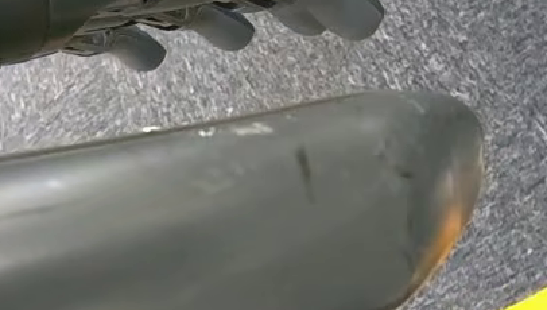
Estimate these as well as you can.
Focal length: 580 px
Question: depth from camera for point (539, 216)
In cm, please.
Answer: 57.7

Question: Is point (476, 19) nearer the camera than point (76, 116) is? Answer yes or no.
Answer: Yes.

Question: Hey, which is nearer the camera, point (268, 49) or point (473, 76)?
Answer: point (473, 76)

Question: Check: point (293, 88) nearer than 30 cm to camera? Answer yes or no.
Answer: No.

